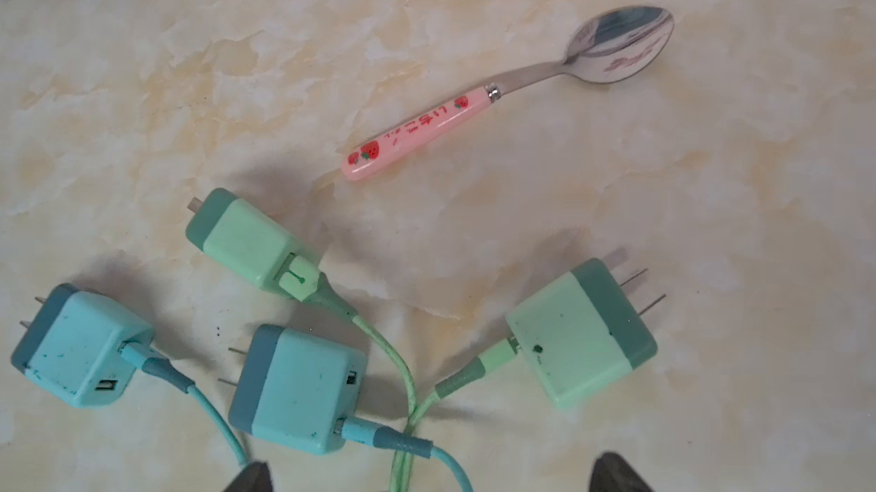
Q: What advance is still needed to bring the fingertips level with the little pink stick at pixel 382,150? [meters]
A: The little pink stick at pixel 382,150 is 0.164 meters ahead.
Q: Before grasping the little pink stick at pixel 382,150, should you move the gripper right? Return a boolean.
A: False
